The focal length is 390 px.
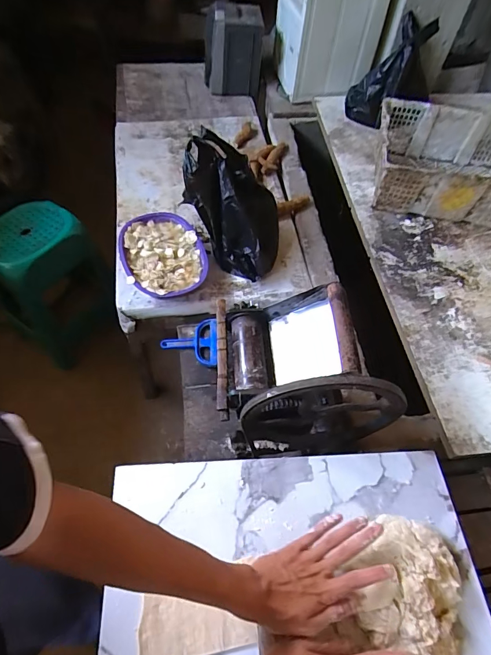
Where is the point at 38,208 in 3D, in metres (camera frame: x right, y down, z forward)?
(-0.700, -0.395, 1.313)

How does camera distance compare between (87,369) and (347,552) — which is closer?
(347,552)

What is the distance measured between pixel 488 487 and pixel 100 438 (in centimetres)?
126.2

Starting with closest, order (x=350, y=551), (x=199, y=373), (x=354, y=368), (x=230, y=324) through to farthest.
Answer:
(x=350, y=551) → (x=354, y=368) → (x=230, y=324) → (x=199, y=373)

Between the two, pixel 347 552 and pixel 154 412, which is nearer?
pixel 347 552

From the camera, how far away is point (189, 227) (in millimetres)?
1122

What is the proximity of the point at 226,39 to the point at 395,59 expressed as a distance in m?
0.636

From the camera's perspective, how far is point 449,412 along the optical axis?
873 mm

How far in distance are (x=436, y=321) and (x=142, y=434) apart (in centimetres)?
107.2

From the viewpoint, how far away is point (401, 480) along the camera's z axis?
582 millimetres

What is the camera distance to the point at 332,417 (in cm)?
63.0

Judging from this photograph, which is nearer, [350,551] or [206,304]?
[350,551]

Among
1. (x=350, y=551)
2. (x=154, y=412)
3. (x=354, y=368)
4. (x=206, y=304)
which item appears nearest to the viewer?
(x=350, y=551)

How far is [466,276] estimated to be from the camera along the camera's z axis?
3.687 ft

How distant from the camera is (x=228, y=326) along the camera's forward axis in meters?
0.737

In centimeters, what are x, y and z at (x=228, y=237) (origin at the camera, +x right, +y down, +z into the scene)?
(-4.8, -23.2, 104.4)

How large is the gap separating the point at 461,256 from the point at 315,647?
42.77 inches

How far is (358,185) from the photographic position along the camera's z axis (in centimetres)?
132.3

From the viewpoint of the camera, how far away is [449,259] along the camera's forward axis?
3.801ft

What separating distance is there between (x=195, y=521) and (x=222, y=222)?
0.738m

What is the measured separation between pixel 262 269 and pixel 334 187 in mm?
478

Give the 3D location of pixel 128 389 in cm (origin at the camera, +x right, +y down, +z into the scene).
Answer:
(-46.5, 25.0, 150.3)

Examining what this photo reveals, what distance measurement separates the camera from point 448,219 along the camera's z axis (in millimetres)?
1240
